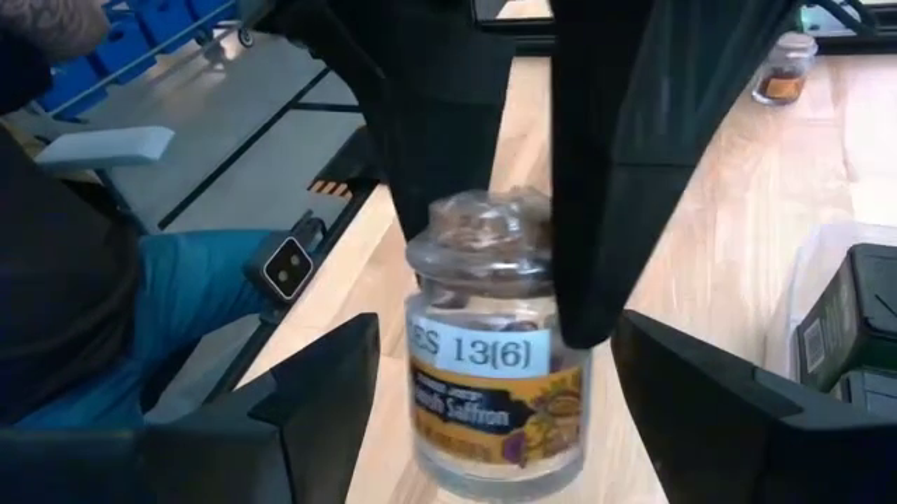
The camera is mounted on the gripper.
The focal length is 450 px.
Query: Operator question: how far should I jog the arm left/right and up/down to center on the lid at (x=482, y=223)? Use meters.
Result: left: 0.004 meters, up: 0.032 meters
